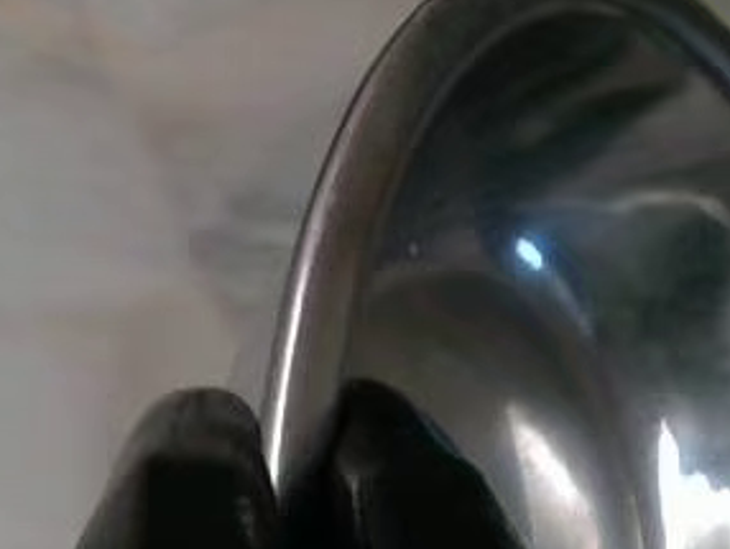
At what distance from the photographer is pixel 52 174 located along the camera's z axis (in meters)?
0.711

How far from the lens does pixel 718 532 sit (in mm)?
214

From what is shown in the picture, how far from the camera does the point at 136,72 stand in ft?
2.452

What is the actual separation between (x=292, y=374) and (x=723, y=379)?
147 mm

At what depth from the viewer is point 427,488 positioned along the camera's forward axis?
0.075 m

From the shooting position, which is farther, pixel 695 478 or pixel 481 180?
pixel 695 478

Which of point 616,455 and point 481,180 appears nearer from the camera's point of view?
point 481,180

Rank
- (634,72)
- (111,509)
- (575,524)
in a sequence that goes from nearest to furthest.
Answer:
(111,509) < (634,72) < (575,524)

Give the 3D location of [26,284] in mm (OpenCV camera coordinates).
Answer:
(-231, 7, 684)

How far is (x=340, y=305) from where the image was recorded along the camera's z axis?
0.093 m

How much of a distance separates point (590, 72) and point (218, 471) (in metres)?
0.116

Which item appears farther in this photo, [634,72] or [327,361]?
[634,72]

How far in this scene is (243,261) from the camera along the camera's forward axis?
2.425 feet

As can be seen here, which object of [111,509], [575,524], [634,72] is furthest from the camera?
[575,524]

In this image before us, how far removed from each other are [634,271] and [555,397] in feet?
0.090

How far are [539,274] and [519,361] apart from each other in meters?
0.016

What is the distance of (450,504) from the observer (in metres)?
0.074

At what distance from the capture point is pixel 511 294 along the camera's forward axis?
0.193m

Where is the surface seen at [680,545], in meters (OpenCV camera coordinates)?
(0.062, 0.054, 0.213)

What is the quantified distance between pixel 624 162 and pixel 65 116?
600 mm

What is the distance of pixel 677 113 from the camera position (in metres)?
0.186

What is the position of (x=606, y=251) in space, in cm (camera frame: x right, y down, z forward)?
(4.3, -0.4, 19.9)

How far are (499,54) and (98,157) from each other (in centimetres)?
62.3
